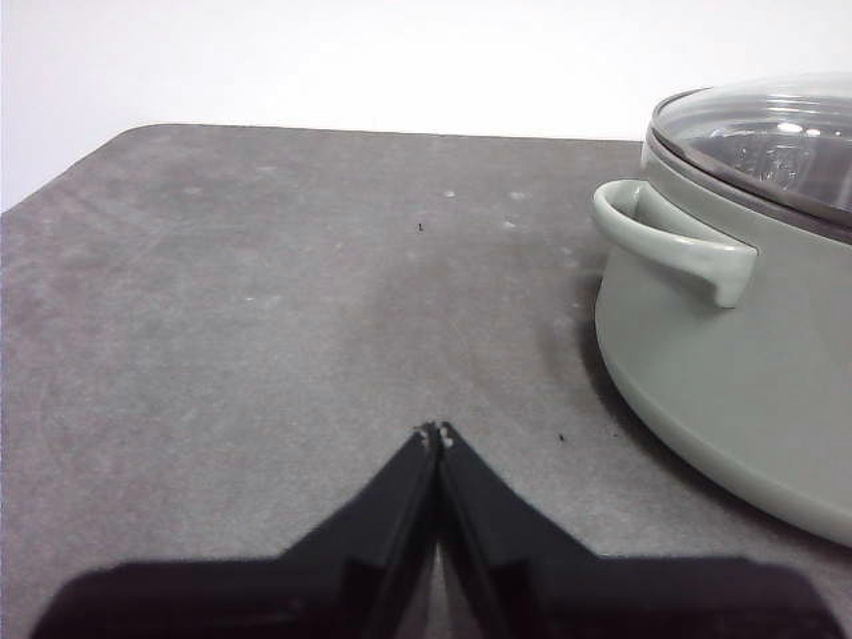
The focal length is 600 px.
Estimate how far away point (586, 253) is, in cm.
49.1
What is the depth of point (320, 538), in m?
0.08
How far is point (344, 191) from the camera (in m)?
0.59
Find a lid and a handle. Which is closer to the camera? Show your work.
Lid: pixel (774, 136), depth ≈ 34.4 cm
Handle: pixel (711, 256), depth ≈ 21.6 cm
Depths: 21.6 < 34.4
Answer: handle
